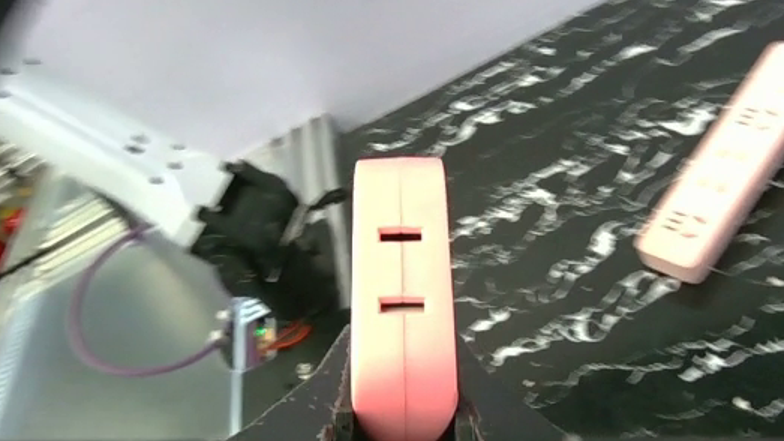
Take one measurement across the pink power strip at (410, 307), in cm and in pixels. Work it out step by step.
True size: about 1.6 cm
Opposite edges: (351, 307), (451, 307)
Apparent size = 451 - 351 = 100 px
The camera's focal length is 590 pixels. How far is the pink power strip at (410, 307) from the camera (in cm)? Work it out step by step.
Depth = focal length * true size / apparent size = 590 * 1.6 / 100 = 9.4 cm
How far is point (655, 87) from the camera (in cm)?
53.6
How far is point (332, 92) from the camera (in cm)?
75.0
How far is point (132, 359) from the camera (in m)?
0.626
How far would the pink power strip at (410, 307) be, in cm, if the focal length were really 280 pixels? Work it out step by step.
Depth = focal length * true size / apparent size = 280 * 1.6 / 100 = 4.5 cm
